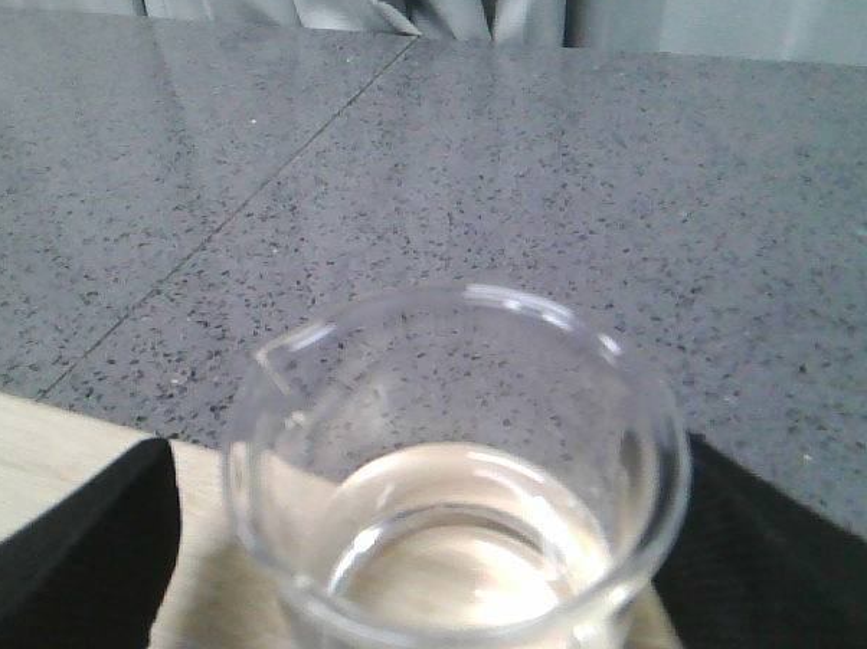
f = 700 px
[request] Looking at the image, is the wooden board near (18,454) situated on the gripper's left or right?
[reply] left
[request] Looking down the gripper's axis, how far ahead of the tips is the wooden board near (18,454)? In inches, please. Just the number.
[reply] 1.4
